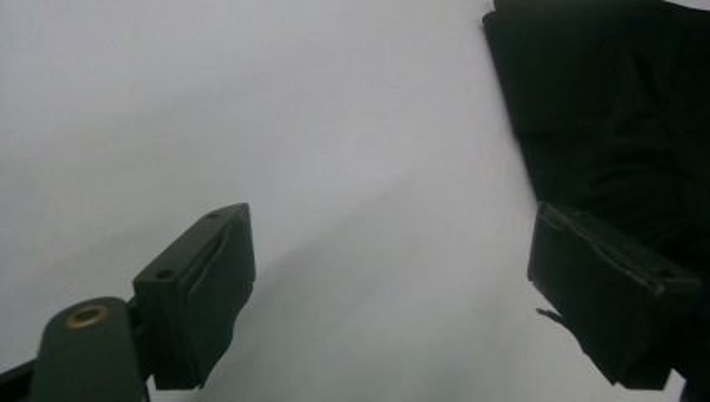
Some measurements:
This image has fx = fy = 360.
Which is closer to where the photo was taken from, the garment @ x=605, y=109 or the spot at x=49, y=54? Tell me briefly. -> The spot at x=49, y=54 is nearer.
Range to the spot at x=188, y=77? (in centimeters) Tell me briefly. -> It's about 15.6 cm away.
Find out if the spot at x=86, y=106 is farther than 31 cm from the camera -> no
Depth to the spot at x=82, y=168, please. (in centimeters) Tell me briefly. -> Roughly 12.7 cm.
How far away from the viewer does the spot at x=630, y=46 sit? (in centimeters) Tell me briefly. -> I'd say 23.3 cm.
